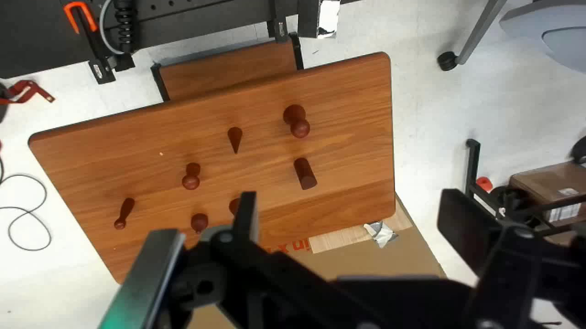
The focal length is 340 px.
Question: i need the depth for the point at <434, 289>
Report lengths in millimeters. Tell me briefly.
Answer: From the lens, the point at <434, 289> is about 91 millimeters away.

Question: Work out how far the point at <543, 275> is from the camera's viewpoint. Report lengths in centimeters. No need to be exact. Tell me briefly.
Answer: From where the picture was taken, the point at <543, 275> is about 11 centimeters away.

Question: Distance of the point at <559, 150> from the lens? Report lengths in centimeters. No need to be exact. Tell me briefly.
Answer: From where the picture was taken, the point at <559, 150> is about 164 centimeters away.

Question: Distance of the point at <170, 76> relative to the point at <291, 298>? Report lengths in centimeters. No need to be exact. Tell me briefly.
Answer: The estimated distance from the point at <170, 76> to the point at <291, 298> is 115 centimeters.

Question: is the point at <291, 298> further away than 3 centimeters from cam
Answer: yep

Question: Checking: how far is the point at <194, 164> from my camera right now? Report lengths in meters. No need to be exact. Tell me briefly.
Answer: The range from the camera to the point at <194, 164> is 0.58 meters.

